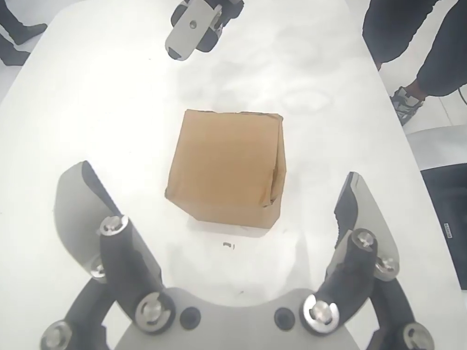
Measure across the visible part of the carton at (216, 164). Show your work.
Real size ~ 8.6 cm
Endpoints: (172, 159), (285, 173)
Apparent size = sqrt((285 - 172)**2 + (173 - 159)**2) = 114 px
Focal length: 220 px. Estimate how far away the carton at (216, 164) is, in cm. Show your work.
Distance = focal length * real size / apparent size = 220 * 8.6 / 114 = 16.6 cm
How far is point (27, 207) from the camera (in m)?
0.260
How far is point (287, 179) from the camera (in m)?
0.245
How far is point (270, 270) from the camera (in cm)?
20.7
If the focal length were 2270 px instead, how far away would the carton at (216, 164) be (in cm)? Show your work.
Distance = focal length * real size / apparent size = 2270 * 8.6 / 114 = 171.2 cm
